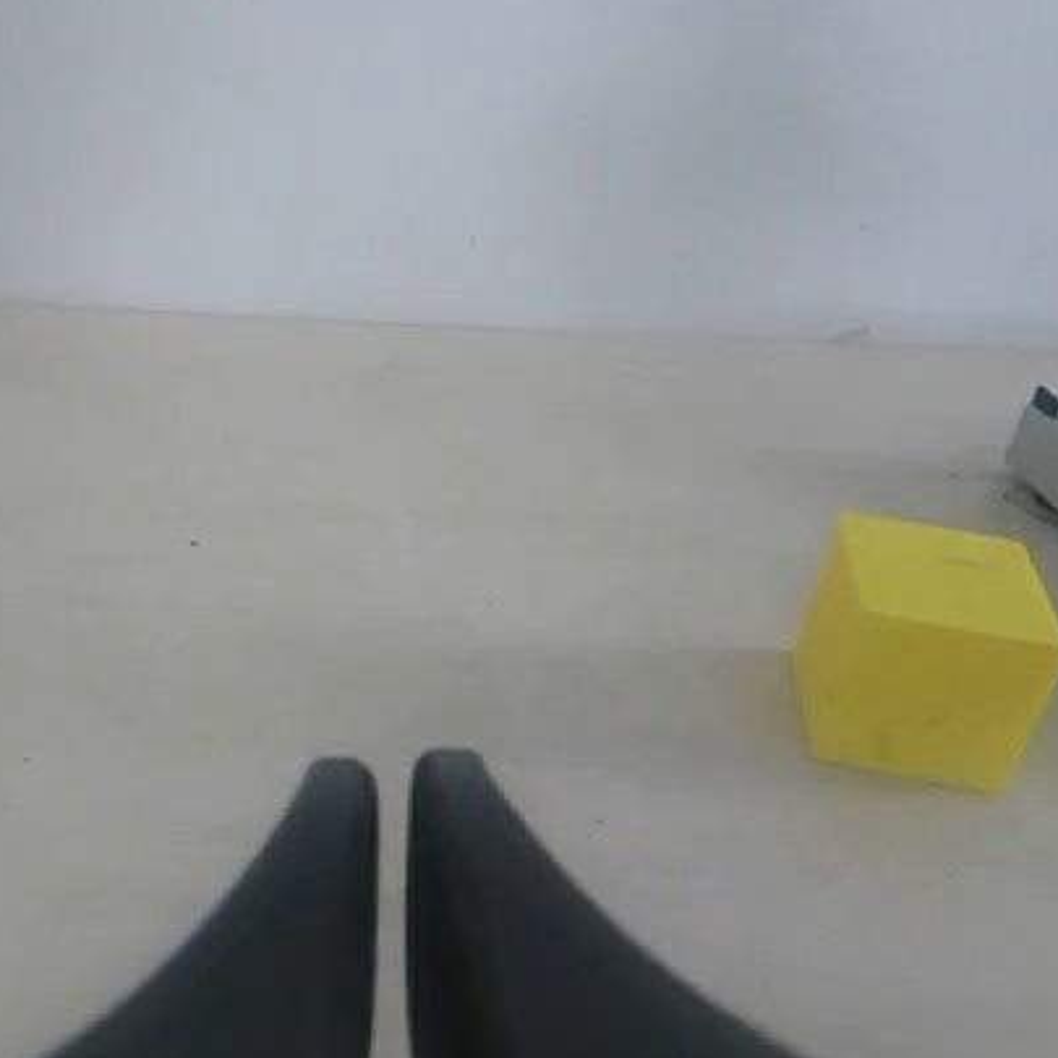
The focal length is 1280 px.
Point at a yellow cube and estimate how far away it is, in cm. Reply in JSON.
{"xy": [926, 649], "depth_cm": 38.9}
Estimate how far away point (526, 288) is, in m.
0.70
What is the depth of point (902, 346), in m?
0.74
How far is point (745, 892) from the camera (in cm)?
36.9
